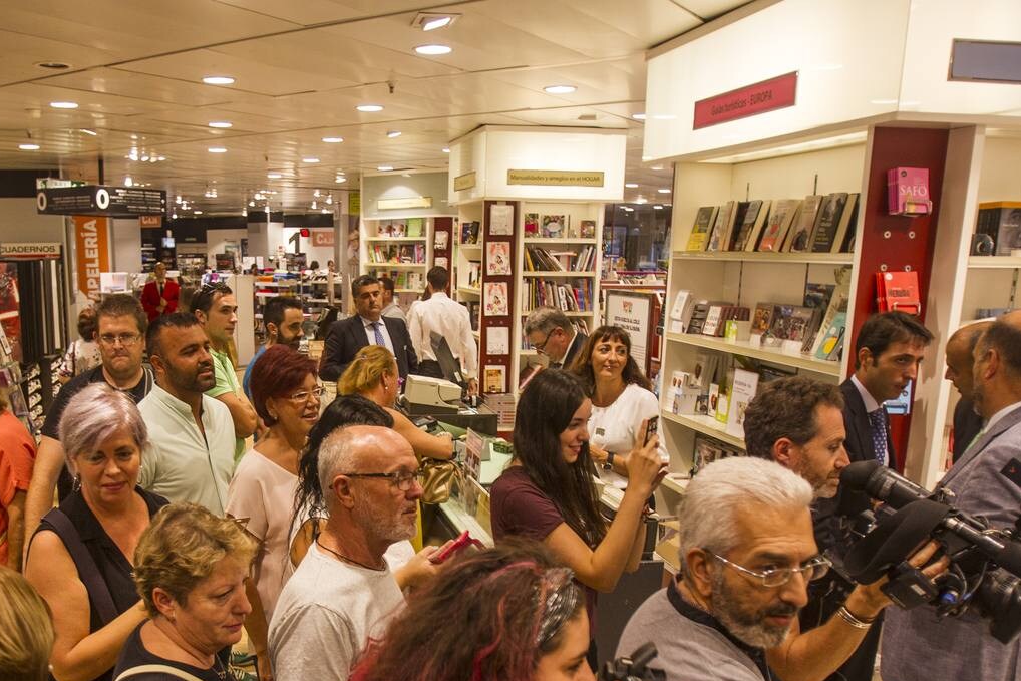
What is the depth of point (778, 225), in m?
4.471
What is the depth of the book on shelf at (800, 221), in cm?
428.5
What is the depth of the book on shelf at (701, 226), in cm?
519.9
